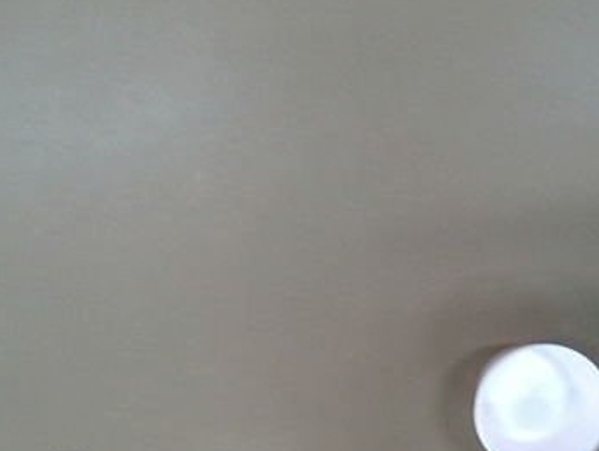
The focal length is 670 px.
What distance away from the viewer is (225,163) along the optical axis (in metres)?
0.604

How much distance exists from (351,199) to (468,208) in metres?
0.106

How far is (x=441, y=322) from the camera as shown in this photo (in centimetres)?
61.1

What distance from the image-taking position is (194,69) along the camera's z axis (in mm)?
596

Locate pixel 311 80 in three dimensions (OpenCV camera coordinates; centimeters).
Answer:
(1.1, -12.7, 59.3)

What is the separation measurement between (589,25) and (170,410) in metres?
0.516

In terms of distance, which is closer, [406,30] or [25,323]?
[406,30]

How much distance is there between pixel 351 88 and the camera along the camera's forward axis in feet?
1.942

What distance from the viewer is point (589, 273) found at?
0.600m

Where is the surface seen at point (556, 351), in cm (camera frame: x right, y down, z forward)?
(23.0, 11.3, 58.5)

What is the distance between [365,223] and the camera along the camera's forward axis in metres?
0.604

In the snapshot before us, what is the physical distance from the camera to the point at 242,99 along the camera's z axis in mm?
597

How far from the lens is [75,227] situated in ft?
2.020

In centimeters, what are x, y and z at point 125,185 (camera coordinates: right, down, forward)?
(-15.6, -3.5, 61.0)

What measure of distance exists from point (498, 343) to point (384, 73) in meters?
0.267

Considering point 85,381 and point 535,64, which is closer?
point 535,64

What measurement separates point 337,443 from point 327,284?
0.154 metres

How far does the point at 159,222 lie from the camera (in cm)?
61.2

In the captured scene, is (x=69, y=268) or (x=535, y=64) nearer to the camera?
(x=535, y=64)

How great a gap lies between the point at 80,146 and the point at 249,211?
0.161 meters

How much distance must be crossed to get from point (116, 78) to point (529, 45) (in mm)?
364
